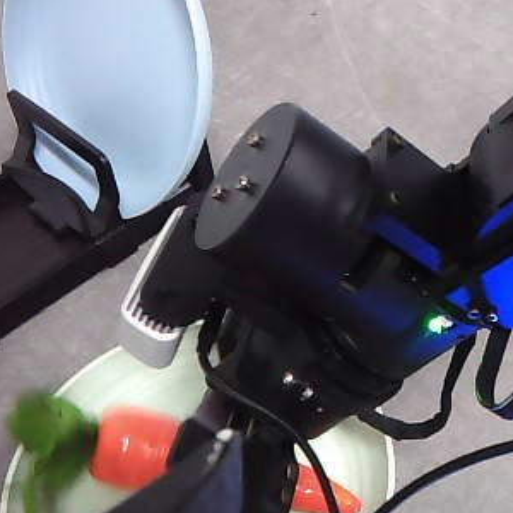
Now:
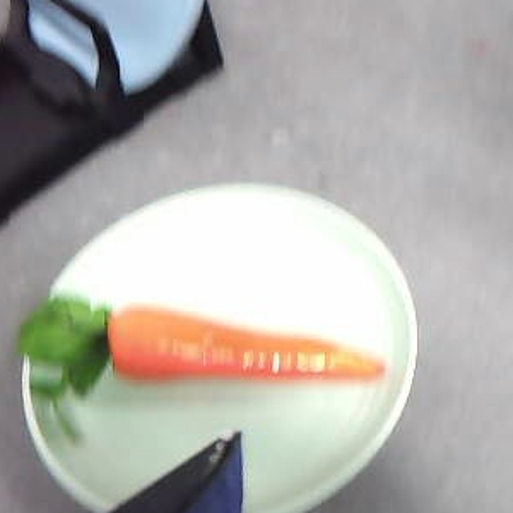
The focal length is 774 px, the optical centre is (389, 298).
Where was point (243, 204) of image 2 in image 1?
hidden
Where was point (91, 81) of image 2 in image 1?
[91, 206]
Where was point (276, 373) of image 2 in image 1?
hidden
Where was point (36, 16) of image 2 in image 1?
[42, 146]
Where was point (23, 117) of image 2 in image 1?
[20, 242]
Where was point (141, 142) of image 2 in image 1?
[133, 269]
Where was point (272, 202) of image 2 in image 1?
hidden
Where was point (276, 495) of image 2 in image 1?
out of view
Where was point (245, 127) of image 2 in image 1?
hidden
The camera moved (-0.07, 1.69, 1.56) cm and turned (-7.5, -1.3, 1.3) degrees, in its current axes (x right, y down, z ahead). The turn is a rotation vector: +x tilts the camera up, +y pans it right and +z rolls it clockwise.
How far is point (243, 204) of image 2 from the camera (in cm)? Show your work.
Same point in image 1: hidden, so can't triangulate
Depth ≈ 44.7 cm
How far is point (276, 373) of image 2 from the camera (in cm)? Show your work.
Same point in image 1: hidden, so can't triangulate
Depth ≈ 40.9 cm
